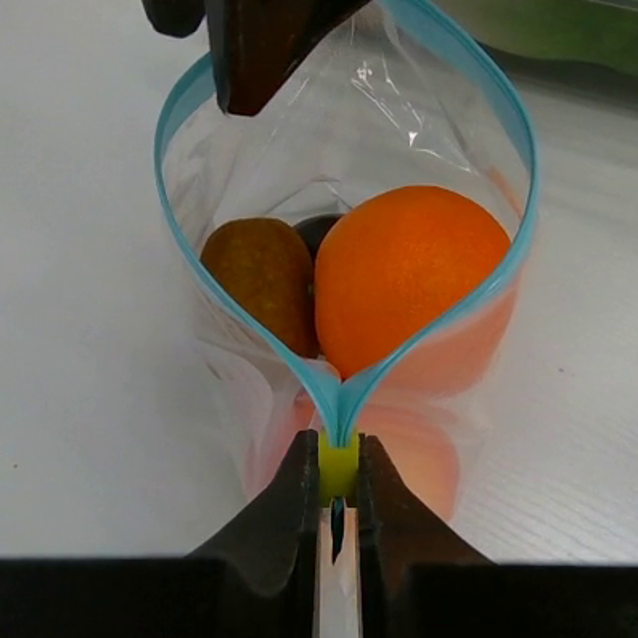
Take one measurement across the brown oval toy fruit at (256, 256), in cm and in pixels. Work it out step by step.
Physical size ≈ 4.7 cm
Edges: (223, 223), (314, 314)
Size in the image = √((314 − 223)² + (314 − 223)²) = 129 px
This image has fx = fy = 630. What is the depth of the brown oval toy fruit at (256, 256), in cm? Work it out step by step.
Depth = focal length × physical size / size in the image = 630 × 4.7 / 129 = 23.0 cm
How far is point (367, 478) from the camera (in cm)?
11.0
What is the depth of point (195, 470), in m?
0.306
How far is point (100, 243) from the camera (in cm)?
35.8
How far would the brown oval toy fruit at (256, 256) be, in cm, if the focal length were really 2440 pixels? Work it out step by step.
Depth = focal length × physical size / size in the image = 2440 × 4.7 / 129 = 88.9 cm
